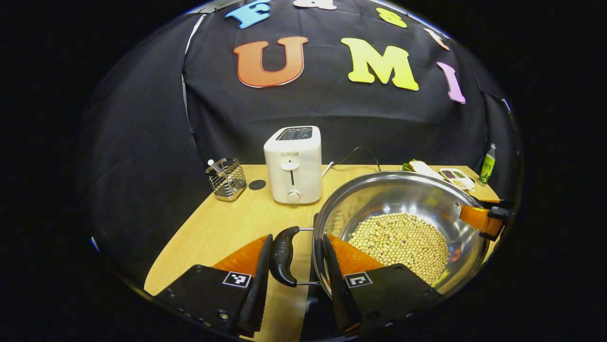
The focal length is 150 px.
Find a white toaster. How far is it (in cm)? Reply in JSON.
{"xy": [291, 148], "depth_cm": 28.5}
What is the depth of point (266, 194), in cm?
39.6
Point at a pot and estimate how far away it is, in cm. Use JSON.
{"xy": [389, 191], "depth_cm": 22.6}
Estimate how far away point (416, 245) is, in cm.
15.5
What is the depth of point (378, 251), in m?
0.16
